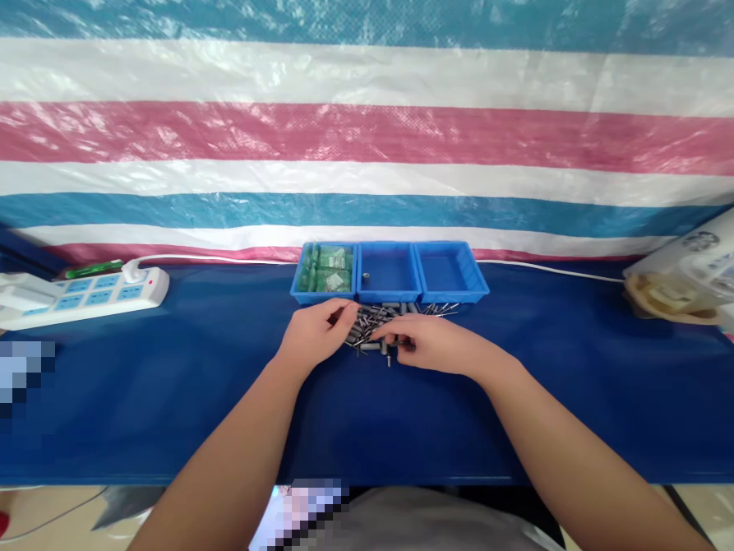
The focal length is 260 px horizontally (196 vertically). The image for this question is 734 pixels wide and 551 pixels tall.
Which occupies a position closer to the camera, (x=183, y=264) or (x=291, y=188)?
(x=291, y=188)

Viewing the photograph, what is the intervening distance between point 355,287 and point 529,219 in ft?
1.018

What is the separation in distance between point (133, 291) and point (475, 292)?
1.763 ft

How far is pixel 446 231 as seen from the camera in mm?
469

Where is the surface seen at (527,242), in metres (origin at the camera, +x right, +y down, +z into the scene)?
(0.283, -0.078, 0.463)

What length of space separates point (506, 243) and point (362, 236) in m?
0.260

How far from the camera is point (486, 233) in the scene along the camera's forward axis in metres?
0.467

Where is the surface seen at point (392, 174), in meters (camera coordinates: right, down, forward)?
(0.035, -0.184, 0.362)

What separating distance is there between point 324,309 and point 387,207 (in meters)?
0.233

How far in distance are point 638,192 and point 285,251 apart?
0.543 m

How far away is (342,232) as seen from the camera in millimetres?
456

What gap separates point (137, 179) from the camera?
0.340 metres

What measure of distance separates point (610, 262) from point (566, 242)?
143 millimetres

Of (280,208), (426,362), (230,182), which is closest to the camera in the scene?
(426,362)

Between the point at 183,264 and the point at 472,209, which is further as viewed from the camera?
the point at 183,264

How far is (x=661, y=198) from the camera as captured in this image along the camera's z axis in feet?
1.211

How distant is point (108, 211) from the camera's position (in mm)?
393

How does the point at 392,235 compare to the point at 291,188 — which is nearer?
the point at 291,188

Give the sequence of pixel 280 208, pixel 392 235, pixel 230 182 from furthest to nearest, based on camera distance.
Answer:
pixel 392 235
pixel 280 208
pixel 230 182

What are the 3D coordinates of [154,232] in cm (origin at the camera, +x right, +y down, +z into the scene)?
(-35.0, -9.5, 42.6)

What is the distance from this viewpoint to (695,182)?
1.153ft

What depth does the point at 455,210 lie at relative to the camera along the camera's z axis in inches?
16.37

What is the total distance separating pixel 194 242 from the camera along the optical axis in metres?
0.446
